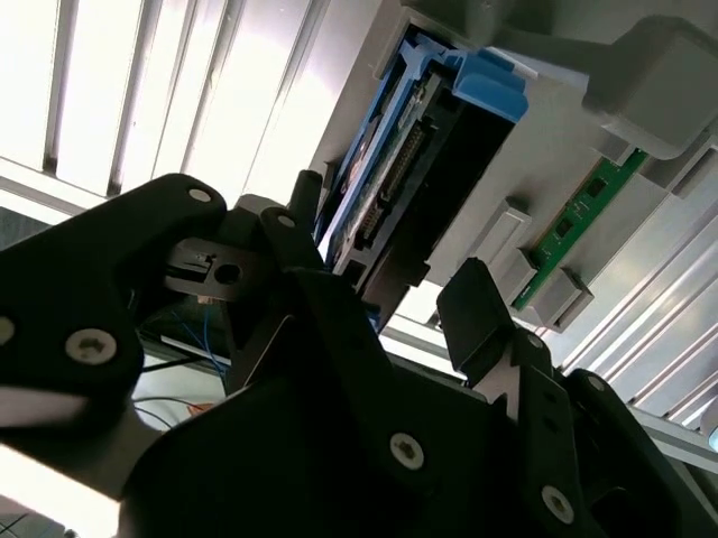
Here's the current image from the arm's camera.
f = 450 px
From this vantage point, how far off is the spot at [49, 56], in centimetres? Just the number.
24.4
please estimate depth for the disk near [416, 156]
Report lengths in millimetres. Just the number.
115
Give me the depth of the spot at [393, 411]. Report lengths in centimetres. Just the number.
7.0
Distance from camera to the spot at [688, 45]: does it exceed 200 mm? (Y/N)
N
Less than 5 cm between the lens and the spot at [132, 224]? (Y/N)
N
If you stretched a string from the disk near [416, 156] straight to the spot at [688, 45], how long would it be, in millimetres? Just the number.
71
